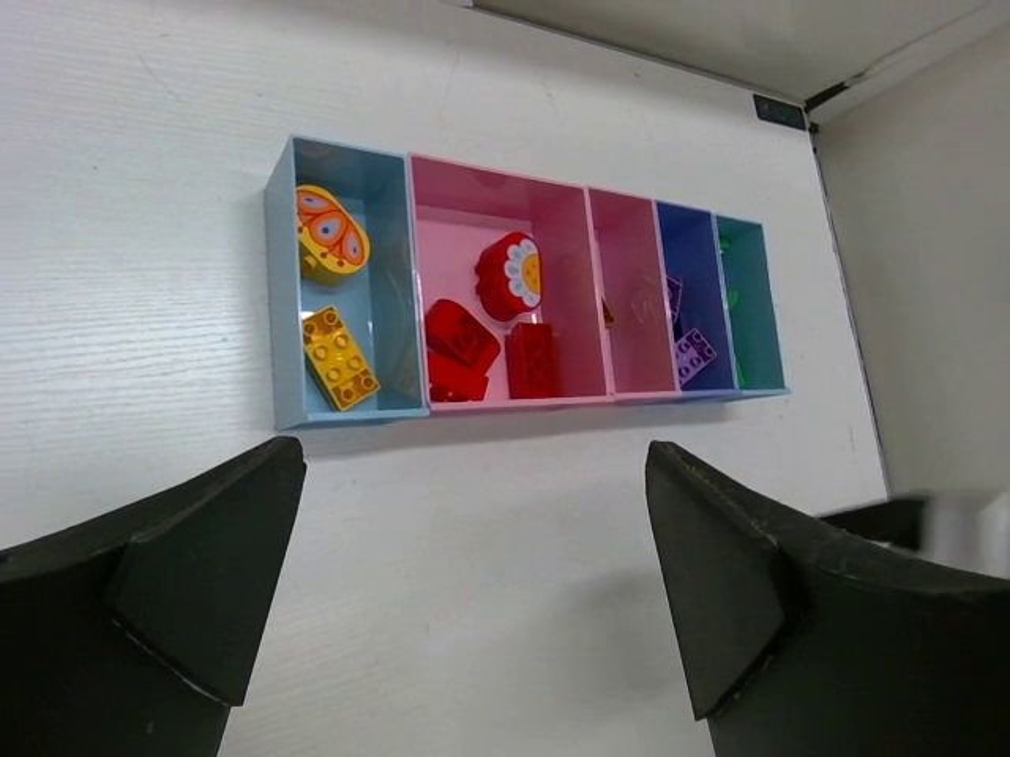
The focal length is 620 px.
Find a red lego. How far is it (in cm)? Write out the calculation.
Location: (531, 350)
Edge pixels: (506, 363), (557, 358)
Size in pixels = sqrt((557 - 506)**2 + (363 - 358)**2) = 51 px
Real size ~ 4.0 cm
Distance from the camera = focal length * real size / size in pixels = 620 * 4.0 / 51 = 48.6 cm
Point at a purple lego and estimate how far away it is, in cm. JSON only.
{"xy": [696, 354], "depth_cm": 54.4}
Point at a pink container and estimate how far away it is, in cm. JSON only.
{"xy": [467, 205], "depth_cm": 48.5}
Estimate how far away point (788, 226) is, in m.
0.75
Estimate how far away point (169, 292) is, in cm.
37.6
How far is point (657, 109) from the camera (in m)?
0.65
